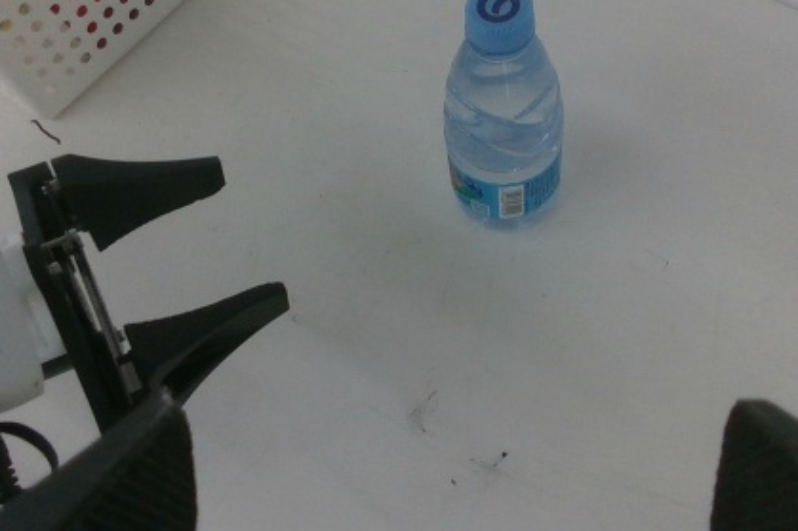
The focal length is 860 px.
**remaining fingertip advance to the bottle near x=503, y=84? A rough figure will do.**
Around 32 cm.

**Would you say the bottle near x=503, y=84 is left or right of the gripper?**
Right.

